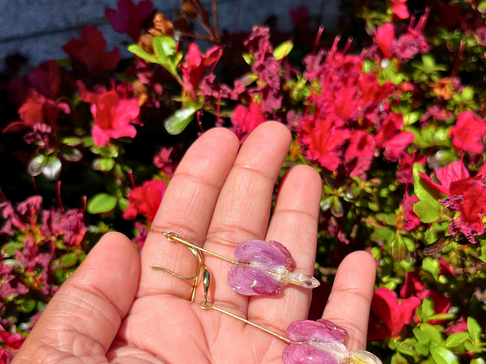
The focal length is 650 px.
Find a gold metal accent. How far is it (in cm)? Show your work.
Position in the image: (246, 321)
Edges: (200, 303), (291, 341)
Apparent size = sqrt((291 - 200)^2 + (341 - 303)^2) = 99 px
Real size ≈ 3.5 cm
Depth = focal length * real size / apparent size = 650 * 3.5 / 99 = 23.0 cm
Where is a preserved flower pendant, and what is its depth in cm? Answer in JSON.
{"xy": [325, 352], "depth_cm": 21.9}
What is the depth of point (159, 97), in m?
0.27
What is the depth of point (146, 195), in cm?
25.2
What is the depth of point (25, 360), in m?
0.20
